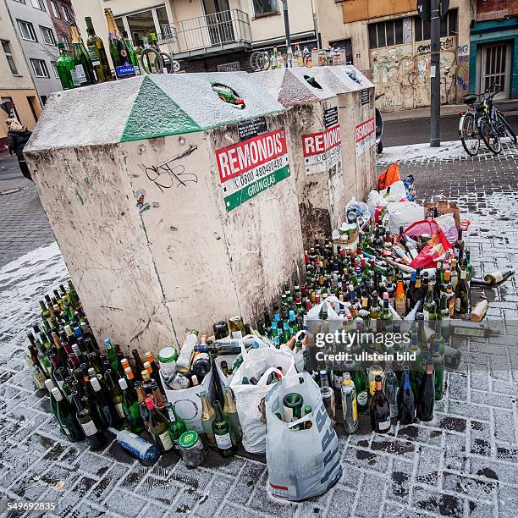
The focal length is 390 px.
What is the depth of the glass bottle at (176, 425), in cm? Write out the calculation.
Edge pixels: (167, 403), (177, 446)
True size ≈ 33.8 cm
Size in the image = √((177 - 167)² + (446 - 403)²) = 44 px
Distance = focal length × true size / size in the image = 390 × 33.8 / 44 = 299.6 cm
